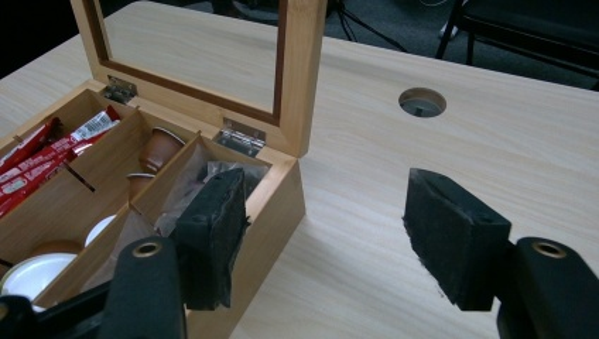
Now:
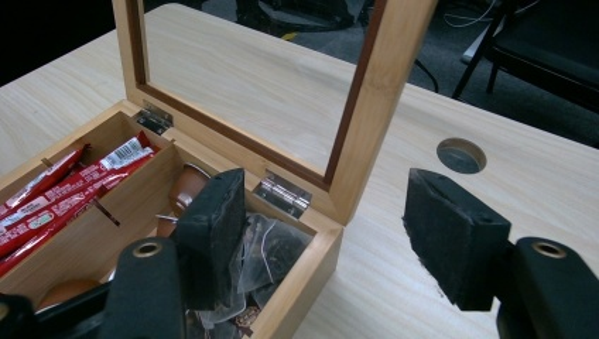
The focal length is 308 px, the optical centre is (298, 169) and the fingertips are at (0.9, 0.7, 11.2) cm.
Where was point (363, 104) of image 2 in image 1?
[291, 28]
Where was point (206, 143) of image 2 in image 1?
[169, 105]
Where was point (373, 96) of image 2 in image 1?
[298, 19]
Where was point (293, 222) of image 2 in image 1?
[252, 161]
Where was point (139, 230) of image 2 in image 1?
[116, 198]
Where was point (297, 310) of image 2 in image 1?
[269, 251]
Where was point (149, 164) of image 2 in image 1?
[116, 130]
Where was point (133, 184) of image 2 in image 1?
[102, 149]
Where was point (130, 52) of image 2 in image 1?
[90, 36]
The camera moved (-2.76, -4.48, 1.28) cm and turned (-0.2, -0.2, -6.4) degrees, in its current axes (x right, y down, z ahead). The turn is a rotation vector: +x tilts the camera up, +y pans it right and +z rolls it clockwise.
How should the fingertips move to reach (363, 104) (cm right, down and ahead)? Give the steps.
Same point in image 1: (291, 28)
Lens distortion: small
Corrected for the turn = (291, 28) rotated by (0.2, 0.2, 6.4) degrees = (308, 27)
Parallax in y = 27 - 104 = -77 px
Pixels from centre = 27 - 169 = -142 px
Depth = (focal length × move down - pixels from centre × move ahead) / parallax = (308 × (-4.48) - (-142) × 1.28) / (-77) = (-1379.84 - (-181.76)) / (-77) = -1198.08 / (-77) = 15.6 cm
Right of the camera = (x - centre x) × depth / focal length = (363 - 298) × 15.6 / 308 = 3.3 cm
Down from the camera = (y - centre y) × depth / focal length = (104 - 169) × 15.6 / 308 = -3.3 cm
Offset = (right, down, depth) - fingertips = (3.3, -3.3, 15.6) - (0.9, 0.7, 11.2) = (2.4, -4.0, 4.4) cm
If I closed now, would that point be between the fingertips? no
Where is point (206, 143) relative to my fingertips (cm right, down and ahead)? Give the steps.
Same point in image 1: (169, 105)
Lens distortion: small
Corrected for the turn = (169, 105) rotated by (0.2, 0.2, 6.4) degrees = (178, 90)
Parallax in y = 90 - 143 = -53 px
Pixels from centre = 90 - 169 = -79 px
Depth = (focal length × move down - pixels from centre × move ahead) / parallax = (308 × (-4.48) - (-79) × 1.28) / (-53) = (-1379.84 - (-101.12)) / (-53) = -1278.72 / (-53) = 24.1 cm
Right of the camera = (x - centre x) × depth / focal length = (206 - 298) × 24.1 / 308 = -7.2 cm
Down from the camera = (y - centre y) × depth / focal length = (143 - 169) × 24.1 / 308 = -2.0 cm
Offset = (right, down, depth) - fingertips = (-7.2, -2.0, 24.1) - (0.9, 0.7, 11.2) = (-8.1, -2.7, 12.9) cm
If I closed now, would that point be between the fingertips? no
